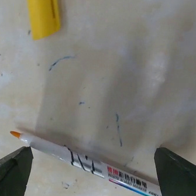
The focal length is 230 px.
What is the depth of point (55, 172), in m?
0.169
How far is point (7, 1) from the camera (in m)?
0.119
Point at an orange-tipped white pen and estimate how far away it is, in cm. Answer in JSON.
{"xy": [88, 165], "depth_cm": 15.6}
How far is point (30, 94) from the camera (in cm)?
14.2
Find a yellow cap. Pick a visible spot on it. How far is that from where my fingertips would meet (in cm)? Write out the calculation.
Where the fingertips would meet: pixel (93, 148), depth ~ 14.9 cm
Yellow cap: pixel (42, 4), depth ~ 11.0 cm
Forward = object depth - fingertip depth = 11.0 - 14.9 = -3.9 cm
Right of the fingertips ~ -2.4 cm
Down from the fingertips ~ -7.4 cm
Straight-line distance = sqrt(forward**2 + right**2 + down**2) = sqrt((-3.9)**2 + (-2.4)**2 + (-7.4)**2) = 8.7 cm
